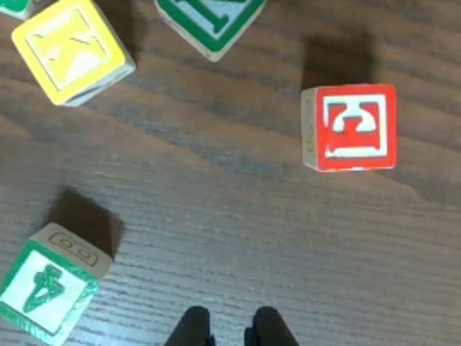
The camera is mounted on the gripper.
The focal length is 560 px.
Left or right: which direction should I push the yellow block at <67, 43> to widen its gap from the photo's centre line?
left
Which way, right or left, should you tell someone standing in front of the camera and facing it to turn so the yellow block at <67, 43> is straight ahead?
right
